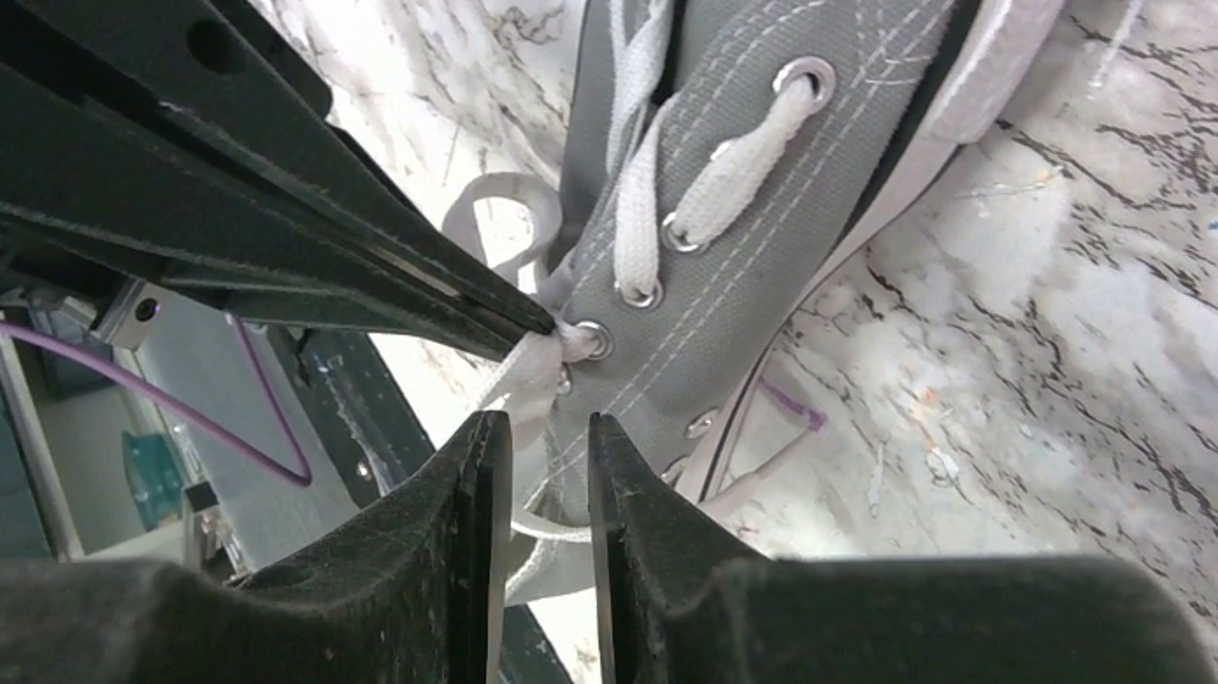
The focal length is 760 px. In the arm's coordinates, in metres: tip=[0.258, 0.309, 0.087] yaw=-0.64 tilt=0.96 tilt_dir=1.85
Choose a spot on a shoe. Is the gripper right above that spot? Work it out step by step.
Shoe: pixel (809, 167)
Spot straight below the gripper: (627, 393)
Error right in the picture ≈ 0.032 m
Error up in the picture ≈ 0.050 m
Picture right, in the arm's axes = (cos(yaw), sin(yaw)) = (cos(-0.64), sin(-0.64)) = (0.802, -0.597)
Picture up, in the arm's axes = (-sin(yaw), cos(yaw)) = (0.597, 0.802)
Move = error right · picture right + error up · picture up = 0.032 · (0.802, -0.597) + 0.050 · (0.597, 0.802) = (0.056, 0.021) m
Target = tip + move = (0.258, 0.309) + (0.056, 0.021) = (0.314, 0.330) m
Length of the move = √(0.056² + 0.021²) = 0.060 m
Lined up (within 0.02 m)? 0.060 ≥ 0.02, so no
